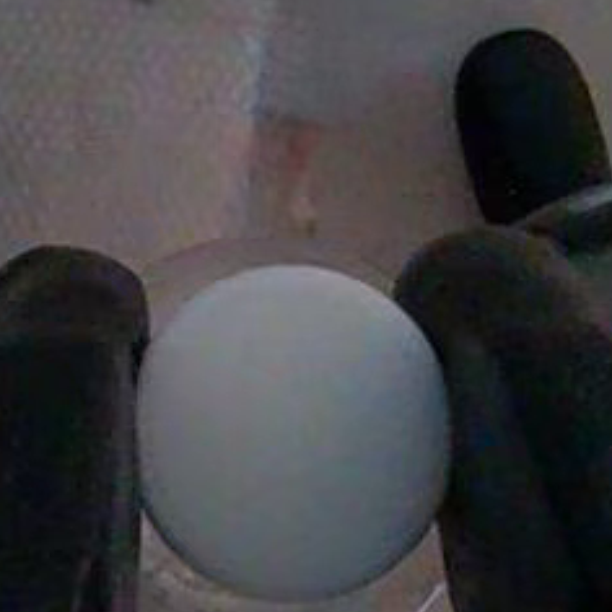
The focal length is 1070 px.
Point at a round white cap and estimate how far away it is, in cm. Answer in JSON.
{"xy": [291, 426], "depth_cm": 8.7}
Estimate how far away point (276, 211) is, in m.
0.602
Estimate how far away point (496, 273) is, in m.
0.088
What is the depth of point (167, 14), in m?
0.584
